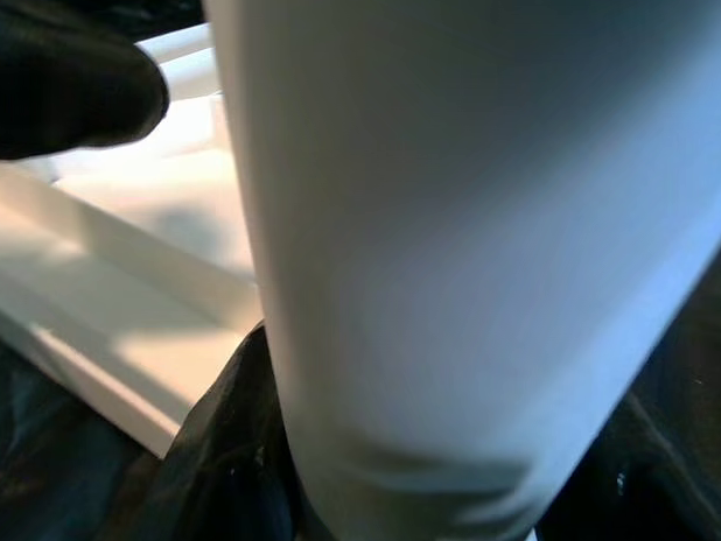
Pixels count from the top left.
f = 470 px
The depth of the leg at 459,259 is 5cm.
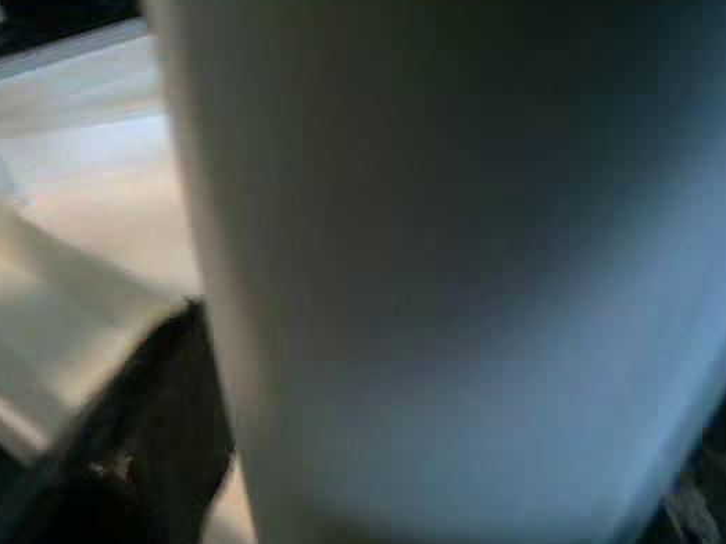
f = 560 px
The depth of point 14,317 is 20cm.
